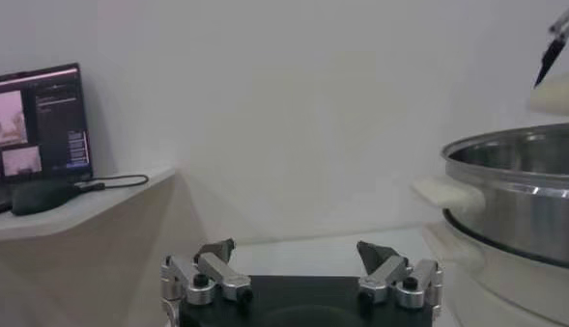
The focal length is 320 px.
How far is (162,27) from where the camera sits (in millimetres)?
682

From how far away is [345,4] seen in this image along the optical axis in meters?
0.630

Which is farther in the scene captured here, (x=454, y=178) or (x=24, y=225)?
(x=24, y=225)

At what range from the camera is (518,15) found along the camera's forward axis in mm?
592

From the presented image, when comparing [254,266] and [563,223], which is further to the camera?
[254,266]

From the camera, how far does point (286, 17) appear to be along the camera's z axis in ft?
2.126

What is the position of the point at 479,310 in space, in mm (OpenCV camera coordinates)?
(207, 155, 331)

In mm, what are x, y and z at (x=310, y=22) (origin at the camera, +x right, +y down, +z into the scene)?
(53, -284, 644)

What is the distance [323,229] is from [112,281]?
0.559 meters

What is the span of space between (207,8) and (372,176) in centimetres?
49.4

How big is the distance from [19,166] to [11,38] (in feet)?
0.972

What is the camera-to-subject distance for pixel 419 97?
2.101 feet

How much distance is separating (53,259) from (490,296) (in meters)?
0.958

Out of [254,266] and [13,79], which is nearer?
[254,266]

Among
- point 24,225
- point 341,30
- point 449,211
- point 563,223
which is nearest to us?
point 563,223

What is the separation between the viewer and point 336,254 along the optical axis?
61.7cm

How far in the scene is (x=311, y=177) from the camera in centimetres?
69.4

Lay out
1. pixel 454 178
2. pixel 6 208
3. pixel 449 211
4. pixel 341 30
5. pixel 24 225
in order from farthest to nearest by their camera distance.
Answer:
1. pixel 341 30
2. pixel 6 208
3. pixel 24 225
4. pixel 449 211
5. pixel 454 178

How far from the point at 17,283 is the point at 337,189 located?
2.927 ft

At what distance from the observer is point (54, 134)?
70.4 cm

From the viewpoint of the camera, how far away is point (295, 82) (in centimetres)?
66.7

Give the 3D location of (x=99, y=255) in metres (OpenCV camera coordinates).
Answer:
(-0.467, 0.232, 0.794)

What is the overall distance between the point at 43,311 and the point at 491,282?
41.91 inches
